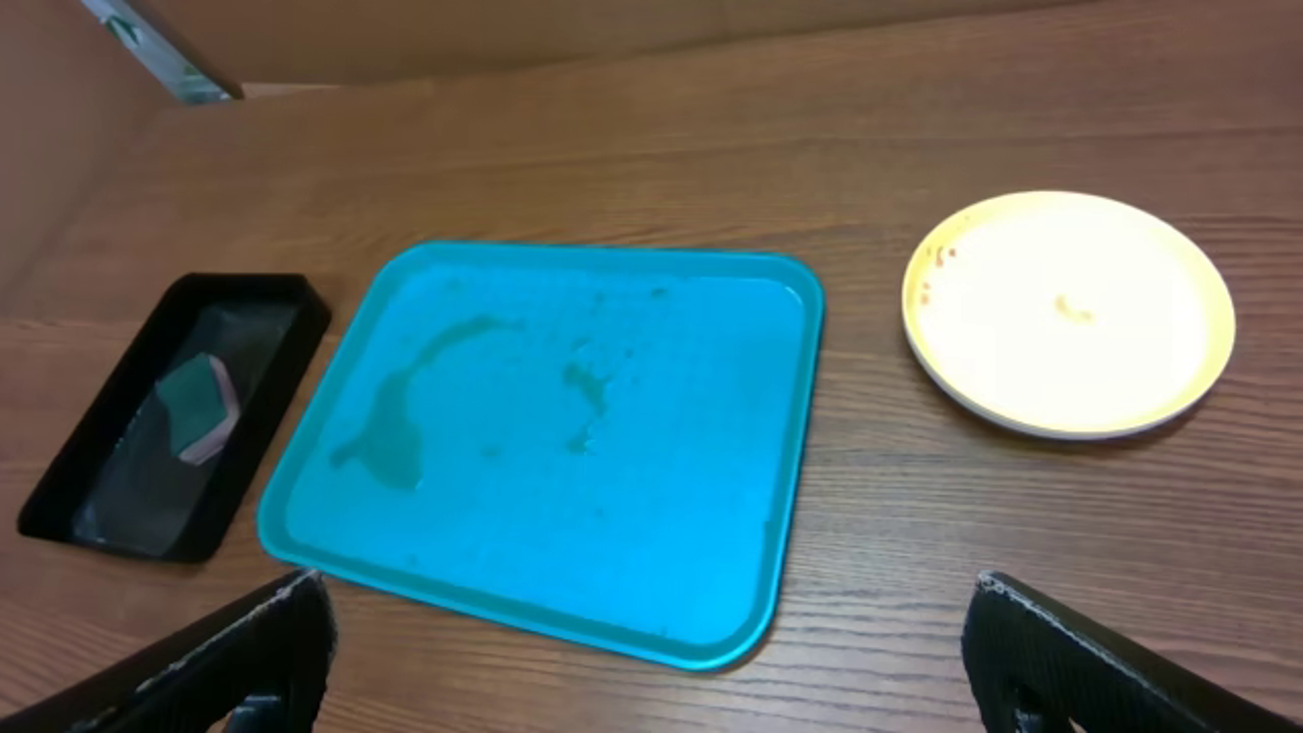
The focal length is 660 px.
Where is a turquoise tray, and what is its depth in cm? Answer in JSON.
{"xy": [540, 467], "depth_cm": 48.7}
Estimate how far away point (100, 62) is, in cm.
92.2
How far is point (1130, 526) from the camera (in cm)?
36.9
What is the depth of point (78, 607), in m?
0.539
